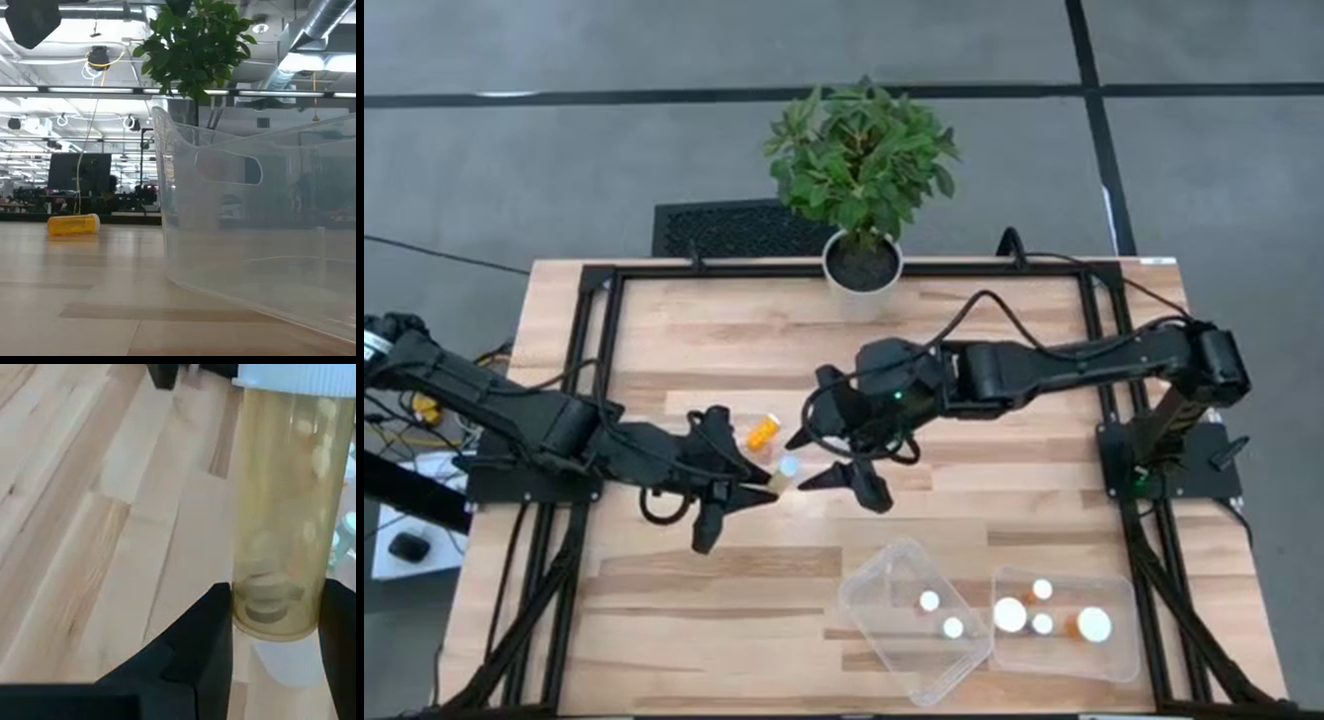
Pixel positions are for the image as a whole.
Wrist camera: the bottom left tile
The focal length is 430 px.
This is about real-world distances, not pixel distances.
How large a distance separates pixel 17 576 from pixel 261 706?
0.22 metres

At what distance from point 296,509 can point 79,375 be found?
1.648 feet

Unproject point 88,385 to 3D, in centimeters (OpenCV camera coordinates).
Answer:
(-10.5, -18.8, 51.9)

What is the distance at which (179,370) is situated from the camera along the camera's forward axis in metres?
0.60

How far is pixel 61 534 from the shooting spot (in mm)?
384

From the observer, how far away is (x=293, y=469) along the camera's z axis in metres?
0.08

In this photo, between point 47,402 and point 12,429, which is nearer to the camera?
point 12,429

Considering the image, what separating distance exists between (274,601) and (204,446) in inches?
16.98

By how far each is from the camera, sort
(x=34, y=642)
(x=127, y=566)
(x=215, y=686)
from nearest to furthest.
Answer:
(x=215, y=686), (x=34, y=642), (x=127, y=566)

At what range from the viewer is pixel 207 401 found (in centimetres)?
56.7

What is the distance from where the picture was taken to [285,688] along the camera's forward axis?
347 millimetres

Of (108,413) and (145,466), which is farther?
(108,413)

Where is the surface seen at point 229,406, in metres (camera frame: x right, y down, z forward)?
(0.072, -0.187, 0.574)

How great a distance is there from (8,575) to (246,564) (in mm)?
293

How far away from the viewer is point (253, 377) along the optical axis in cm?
7.9

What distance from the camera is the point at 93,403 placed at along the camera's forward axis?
502 millimetres

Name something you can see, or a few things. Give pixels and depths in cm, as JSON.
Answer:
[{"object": "bottle", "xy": [289, 503], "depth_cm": 8.6}]

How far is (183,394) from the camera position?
559mm
